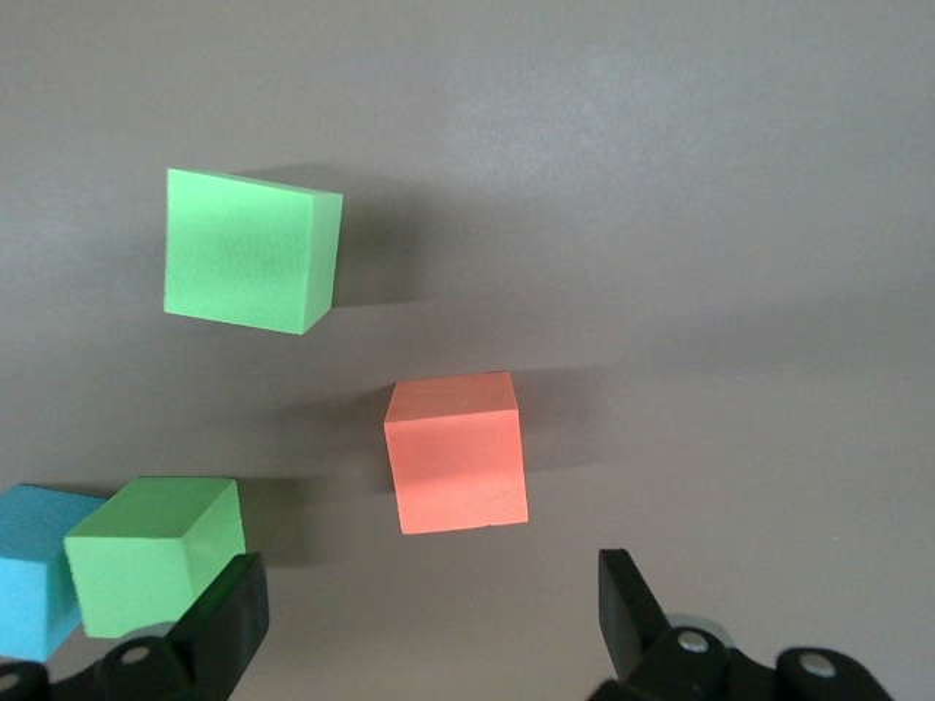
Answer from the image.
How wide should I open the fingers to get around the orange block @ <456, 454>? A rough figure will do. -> 6 cm
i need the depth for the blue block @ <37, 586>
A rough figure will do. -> 28 cm
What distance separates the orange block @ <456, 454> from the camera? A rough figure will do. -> 26 cm
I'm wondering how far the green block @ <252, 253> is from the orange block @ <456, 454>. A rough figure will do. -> 13 cm
